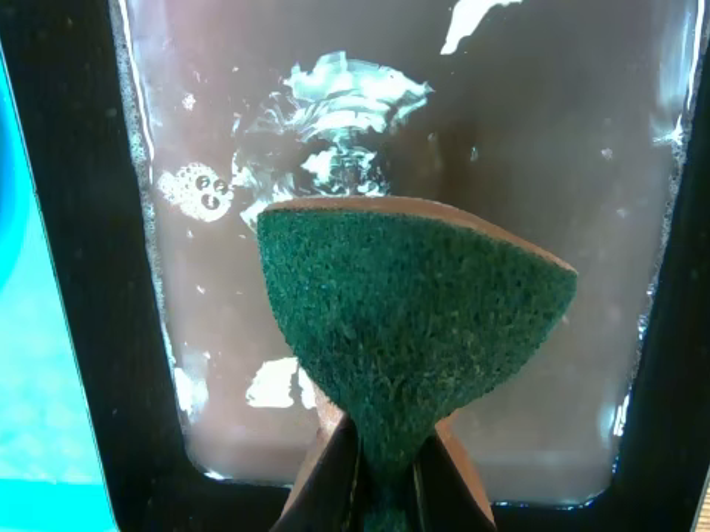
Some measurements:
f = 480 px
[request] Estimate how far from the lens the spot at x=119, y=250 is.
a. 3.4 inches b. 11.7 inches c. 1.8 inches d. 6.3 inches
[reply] d
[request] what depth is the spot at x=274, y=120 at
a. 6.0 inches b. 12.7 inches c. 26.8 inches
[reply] a
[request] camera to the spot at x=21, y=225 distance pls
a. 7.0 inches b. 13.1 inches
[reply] a
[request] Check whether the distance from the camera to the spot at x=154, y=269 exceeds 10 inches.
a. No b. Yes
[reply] a
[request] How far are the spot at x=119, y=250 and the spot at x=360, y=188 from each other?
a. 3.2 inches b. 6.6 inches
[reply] a
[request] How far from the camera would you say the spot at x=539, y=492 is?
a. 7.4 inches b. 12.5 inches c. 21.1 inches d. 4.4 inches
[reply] a
